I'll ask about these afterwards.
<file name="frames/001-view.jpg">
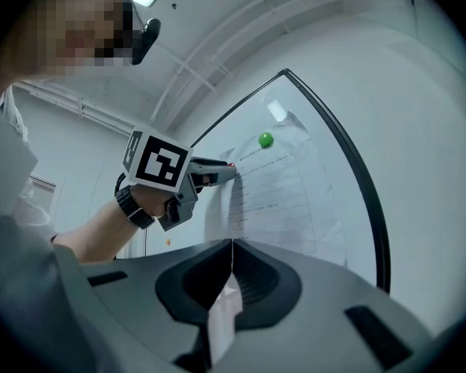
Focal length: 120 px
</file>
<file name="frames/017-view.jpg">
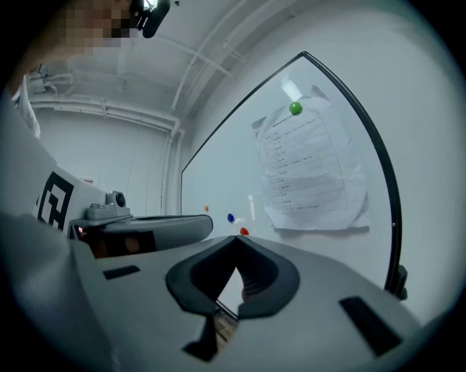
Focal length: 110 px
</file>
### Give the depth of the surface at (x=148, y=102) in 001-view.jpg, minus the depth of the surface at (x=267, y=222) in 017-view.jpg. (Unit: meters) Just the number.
1.47

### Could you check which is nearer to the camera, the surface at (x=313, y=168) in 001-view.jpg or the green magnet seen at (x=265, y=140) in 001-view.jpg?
surface at (x=313, y=168) in 001-view.jpg

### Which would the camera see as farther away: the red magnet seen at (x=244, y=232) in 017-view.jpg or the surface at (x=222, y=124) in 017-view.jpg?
surface at (x=222, y=124) in 017-view.jpg

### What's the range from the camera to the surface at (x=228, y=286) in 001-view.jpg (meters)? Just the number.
0.20

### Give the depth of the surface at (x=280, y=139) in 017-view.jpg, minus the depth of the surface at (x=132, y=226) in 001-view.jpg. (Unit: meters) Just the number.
0.10

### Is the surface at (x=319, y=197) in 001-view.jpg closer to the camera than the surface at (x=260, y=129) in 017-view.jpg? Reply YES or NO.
YES

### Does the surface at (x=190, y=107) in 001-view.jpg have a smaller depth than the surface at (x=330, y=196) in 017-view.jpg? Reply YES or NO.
NO

